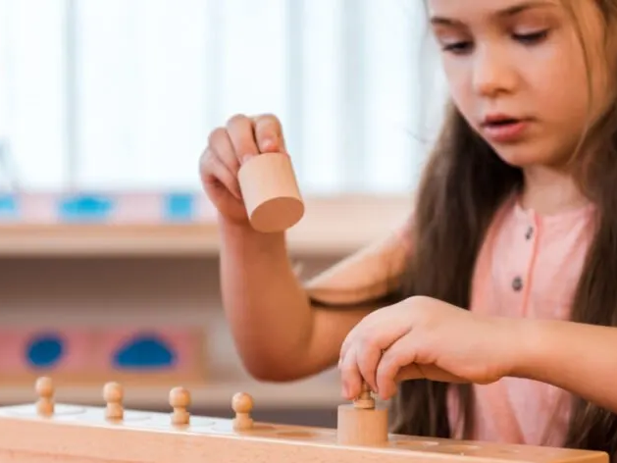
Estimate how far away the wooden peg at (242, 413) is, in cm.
194.5
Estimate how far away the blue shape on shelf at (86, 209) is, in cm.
440.9
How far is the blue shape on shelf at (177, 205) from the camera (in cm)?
440.2
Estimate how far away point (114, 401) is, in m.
2.019
